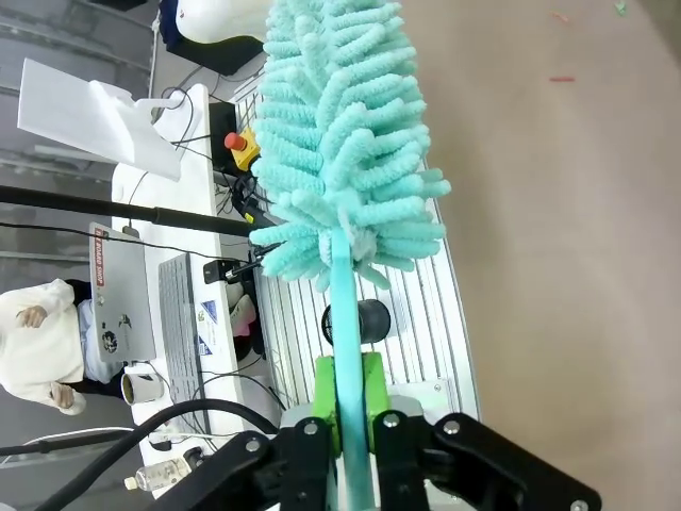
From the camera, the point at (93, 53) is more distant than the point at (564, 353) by 1.903 m.
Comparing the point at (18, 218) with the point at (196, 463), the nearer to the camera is the point at (196, 463).
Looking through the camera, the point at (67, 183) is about 2.030 m away.
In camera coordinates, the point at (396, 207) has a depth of 0.146 m.
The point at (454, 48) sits 0.481 m from the camera.
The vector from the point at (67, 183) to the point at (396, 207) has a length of 2.665 m.
